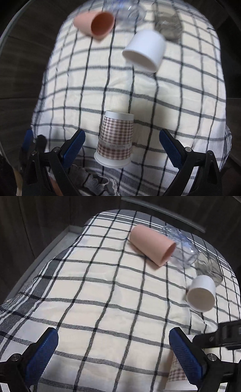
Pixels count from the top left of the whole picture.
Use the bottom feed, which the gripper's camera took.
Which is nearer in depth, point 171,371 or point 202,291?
Point 171,371.
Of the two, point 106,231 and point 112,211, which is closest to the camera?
Point 106,231.
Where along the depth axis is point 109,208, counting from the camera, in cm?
78.9 cm.
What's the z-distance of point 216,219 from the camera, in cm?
61.0 cm.
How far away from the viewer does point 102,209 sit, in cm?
80.8 cm.
